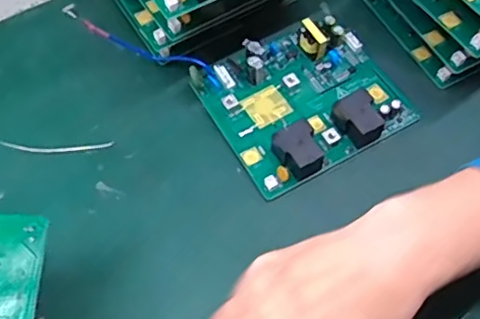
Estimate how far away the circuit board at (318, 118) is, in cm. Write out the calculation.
Opposite edges: (225, 140), (373, 60)
True span ≈ 12.3 cm
Span in the image = √((373 − 225)² + (140 − 60)²) = 168 px
Focal length ≈ 570 px
Distance = focal length × true span / span in the image = 570 × 12.3 / 168 = 41.7 cm
